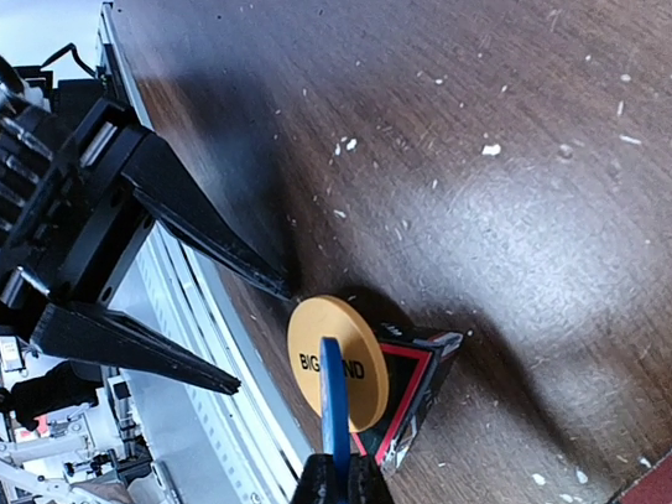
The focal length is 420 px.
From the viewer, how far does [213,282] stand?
243 millimetres

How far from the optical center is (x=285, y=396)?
195 mm

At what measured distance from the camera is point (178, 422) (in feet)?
1.228

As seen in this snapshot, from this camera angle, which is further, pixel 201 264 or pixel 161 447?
pixel 161 447

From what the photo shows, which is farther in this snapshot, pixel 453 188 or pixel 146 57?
pixel 146 57

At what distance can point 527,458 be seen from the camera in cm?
9.7

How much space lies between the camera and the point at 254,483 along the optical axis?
24.0cm

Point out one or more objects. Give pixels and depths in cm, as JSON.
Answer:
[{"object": "orange disc", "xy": [360, 395], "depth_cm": 12.6}, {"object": "black triangular marker", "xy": [423, 368], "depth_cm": 11.0}]

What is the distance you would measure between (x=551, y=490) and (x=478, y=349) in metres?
0.046

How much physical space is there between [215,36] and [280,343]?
159 mm

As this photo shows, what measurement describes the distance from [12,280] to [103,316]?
3.8 cm

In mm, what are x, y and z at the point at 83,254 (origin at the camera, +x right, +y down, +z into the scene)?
(-92, 1, 134)

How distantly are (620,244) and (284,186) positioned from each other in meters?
0.124

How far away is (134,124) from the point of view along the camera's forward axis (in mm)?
141

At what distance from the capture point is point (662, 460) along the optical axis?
66 mm

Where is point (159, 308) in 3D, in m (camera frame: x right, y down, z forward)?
(-0.151, 0.049, 0.337)

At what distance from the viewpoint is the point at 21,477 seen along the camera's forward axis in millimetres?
658

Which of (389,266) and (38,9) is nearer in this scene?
(389,266)
